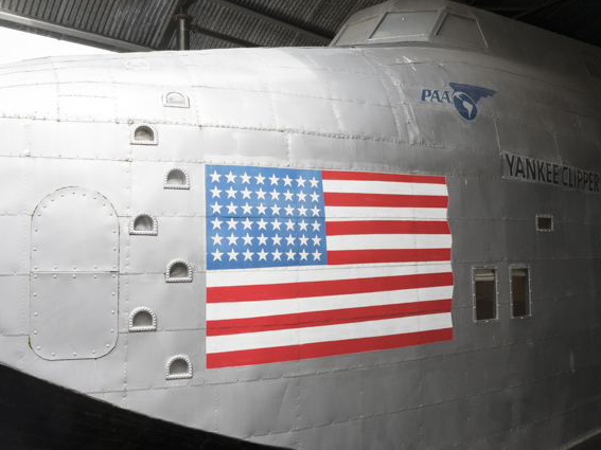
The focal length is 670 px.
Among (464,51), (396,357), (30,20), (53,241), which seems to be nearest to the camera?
(53,241)

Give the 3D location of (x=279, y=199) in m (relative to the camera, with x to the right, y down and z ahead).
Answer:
(-0.18, -0.22, 5.91)

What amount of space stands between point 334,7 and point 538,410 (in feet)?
33.8

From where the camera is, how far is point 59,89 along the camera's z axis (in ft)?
18.2

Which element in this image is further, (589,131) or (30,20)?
(30,20)

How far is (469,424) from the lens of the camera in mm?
6705

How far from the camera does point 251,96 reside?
20.0ft

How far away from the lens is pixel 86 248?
5272 millimetres

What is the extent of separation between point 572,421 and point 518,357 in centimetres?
144

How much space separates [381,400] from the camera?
616 centimetres

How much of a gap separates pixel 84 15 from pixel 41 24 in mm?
788

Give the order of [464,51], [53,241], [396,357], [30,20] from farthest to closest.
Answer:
[30,20] → [464,51] → [396,357] → [53,241]

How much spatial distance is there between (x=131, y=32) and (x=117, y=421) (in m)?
10.5

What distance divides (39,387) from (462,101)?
4.97 metres

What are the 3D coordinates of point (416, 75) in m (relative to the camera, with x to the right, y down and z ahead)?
(1.24, -1.60, 7.11)

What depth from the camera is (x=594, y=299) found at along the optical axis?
27.6ft

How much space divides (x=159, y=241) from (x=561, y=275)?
496cm

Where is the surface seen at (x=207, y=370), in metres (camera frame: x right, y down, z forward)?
(-0.75, 1.18, 5.48)

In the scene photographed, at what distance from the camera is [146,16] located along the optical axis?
13818 millimetres

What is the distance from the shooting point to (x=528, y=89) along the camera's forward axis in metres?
8.04

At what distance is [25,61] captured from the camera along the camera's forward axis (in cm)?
599

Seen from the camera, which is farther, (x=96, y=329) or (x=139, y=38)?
(x=139, y=38)

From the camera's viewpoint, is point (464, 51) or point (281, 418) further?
point (464, 51)
